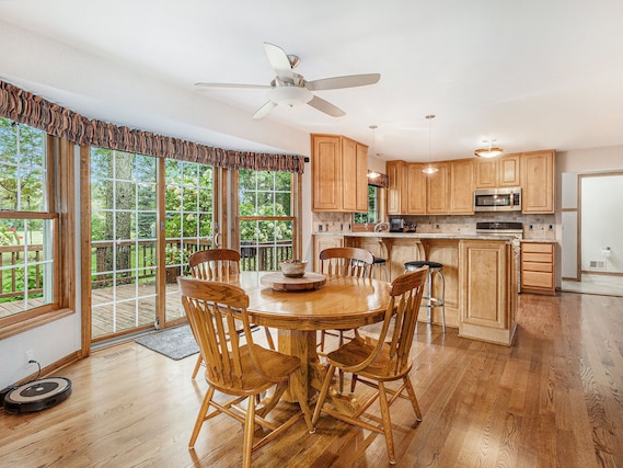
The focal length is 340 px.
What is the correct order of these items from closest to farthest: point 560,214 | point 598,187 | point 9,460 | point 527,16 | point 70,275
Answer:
point 9,460, point 527,16, point 70,275, point 560,214, point 598,187

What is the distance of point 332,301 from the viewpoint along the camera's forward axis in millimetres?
1846

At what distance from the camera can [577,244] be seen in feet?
21.5

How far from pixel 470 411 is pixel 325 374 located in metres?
0.95

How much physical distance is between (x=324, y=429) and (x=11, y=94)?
9.54ft

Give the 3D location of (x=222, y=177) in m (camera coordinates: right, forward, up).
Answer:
(-1.09, 4.15, 0.70)

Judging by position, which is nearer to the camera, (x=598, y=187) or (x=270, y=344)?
(x=270, y=344)

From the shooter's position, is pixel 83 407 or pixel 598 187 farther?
pixel 598 187

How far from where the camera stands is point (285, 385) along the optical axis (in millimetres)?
1771

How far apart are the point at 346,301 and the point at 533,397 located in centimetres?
157

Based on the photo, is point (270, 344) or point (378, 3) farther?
point (270, 344)

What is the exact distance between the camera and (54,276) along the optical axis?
2.85 metres

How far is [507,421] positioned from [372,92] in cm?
285

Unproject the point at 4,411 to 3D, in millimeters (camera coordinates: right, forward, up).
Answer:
(-1919, 2125, -1110)

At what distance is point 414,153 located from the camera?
6086 millimetres

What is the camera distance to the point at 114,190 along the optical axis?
3.37m

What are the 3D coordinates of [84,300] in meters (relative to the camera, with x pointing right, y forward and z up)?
(-2.01, 3.00, -0.59)

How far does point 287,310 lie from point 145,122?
2.50 m

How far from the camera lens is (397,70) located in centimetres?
278

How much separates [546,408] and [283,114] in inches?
139

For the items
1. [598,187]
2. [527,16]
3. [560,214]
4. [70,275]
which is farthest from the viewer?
[598,187]

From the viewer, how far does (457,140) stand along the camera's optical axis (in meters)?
5.08

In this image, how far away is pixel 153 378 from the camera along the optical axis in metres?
2.56
